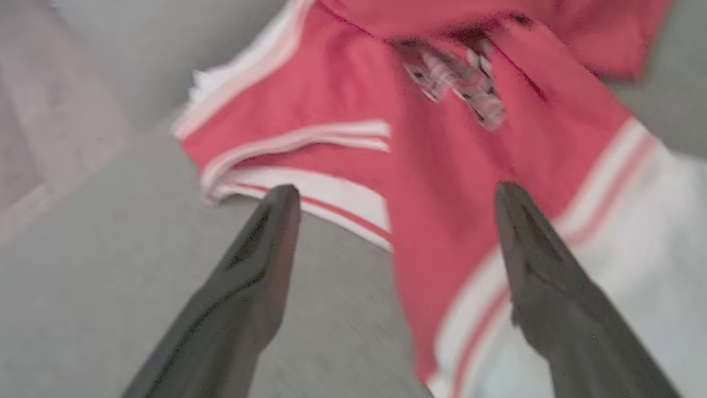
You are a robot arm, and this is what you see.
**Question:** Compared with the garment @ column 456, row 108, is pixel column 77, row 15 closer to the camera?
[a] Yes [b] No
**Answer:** b

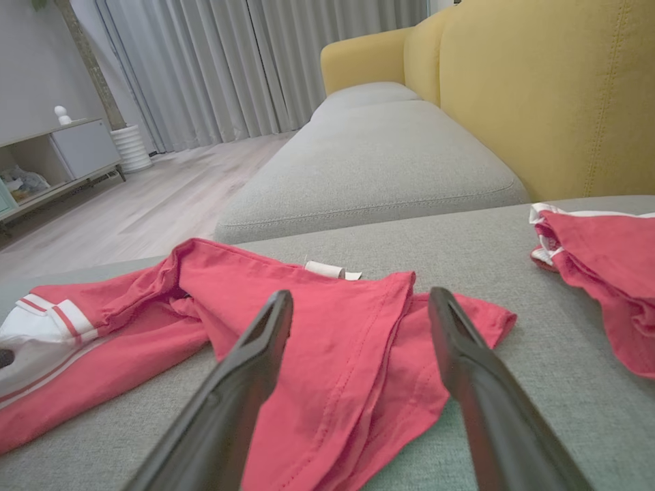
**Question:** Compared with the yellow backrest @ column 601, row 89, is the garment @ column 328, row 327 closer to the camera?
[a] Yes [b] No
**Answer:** a

